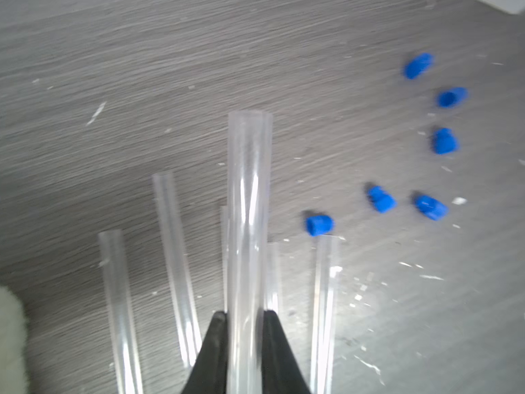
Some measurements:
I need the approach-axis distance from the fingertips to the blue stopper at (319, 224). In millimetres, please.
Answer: ~99 millimetres.
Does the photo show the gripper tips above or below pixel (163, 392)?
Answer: Above.
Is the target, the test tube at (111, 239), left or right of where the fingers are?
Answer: Left.
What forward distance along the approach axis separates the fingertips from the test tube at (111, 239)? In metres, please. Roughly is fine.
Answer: ~0.09 metres.
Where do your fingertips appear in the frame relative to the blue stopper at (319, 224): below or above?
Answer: Below.
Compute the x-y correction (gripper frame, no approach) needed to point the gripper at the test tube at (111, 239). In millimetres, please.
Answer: Left: 103 millimetres, down: 24 millimetres.
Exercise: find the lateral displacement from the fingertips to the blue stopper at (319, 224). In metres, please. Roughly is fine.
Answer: Right: 0.07 metres.
